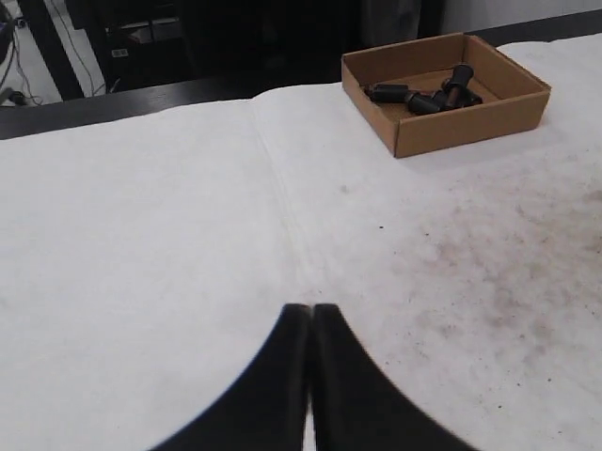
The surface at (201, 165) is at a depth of 440 millimetres.
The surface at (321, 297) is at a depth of 316 millimetres.
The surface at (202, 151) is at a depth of 457 millimetres.
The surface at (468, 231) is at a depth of 357 millimetres.
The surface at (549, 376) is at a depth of 267 millimetres.
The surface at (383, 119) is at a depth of 432 millimetres.
